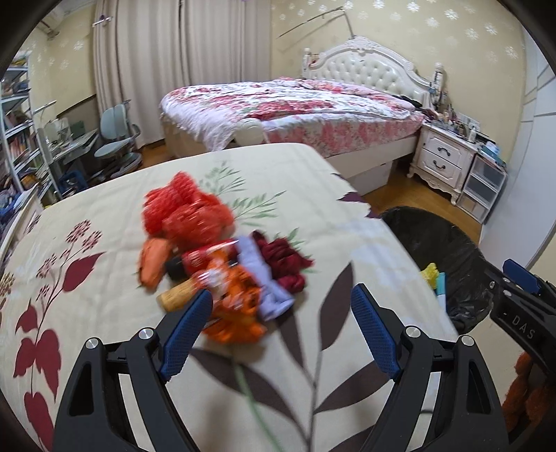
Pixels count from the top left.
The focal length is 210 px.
Where in the image do you see a desk chair, and how far from the camera (in millimeters)? Answer: (115, 139), 1668 millimeters
Can you tell how far the dark red cloth near (285, 261) is from the camera (millimeters)? Answer: 172 millimeters
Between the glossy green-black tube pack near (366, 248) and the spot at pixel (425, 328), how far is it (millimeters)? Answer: I can't see the glossy green-black tube pack here.
quick q: the floral tablecloth near (104, 216) under 600 millimeters from the cam? Answer yes or no. Answer: yes
